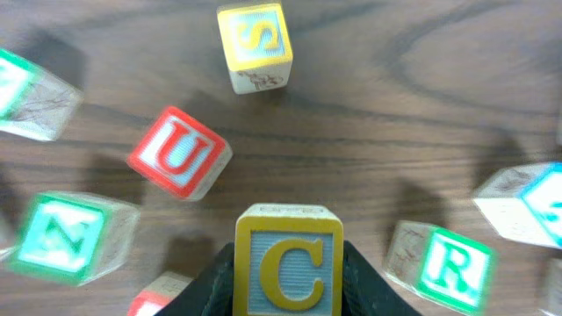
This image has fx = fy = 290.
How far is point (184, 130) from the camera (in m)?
0.121
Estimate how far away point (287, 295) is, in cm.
7.5
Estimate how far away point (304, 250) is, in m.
0.078
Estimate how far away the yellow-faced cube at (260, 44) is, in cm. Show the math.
True span ≈ 2.9 cm
Endpoints: (225, 52), (288, 39)
Apparent span = √((288 - 225)² + (52 - 39)²) = 64 px
Distance from the camera = focal length × true span / apparent span = 290 × 2.9 / 64 = 13.1 cm
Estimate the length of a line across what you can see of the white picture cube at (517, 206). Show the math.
True span ≈ 3.8 cm
Endpoints: (517, 167), (517, 240)
Apparent span = 240 - 167 = 73 px
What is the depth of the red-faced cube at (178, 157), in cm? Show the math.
True span ≈ 3.1 cm
Endpoints: (160, 185), (201, 124)
Apparent span = √((201 - 160)² + (185 - 124)²) = 73 px
Distance from the camera = focal length × true span / apparent span = 290 × 3.1 / 73 = 12.3 cm
